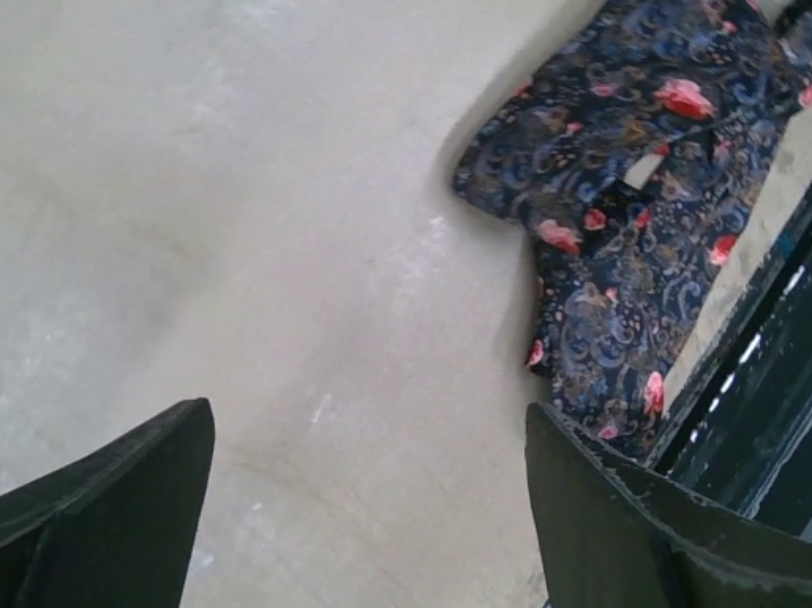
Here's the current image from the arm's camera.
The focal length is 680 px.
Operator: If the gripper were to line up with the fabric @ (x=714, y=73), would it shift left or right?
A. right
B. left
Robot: A
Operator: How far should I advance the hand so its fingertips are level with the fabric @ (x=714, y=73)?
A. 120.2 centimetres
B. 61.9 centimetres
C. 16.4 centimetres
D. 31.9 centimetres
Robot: C
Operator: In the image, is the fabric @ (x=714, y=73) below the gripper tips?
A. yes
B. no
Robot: B
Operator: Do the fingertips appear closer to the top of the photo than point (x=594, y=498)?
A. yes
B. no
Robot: A
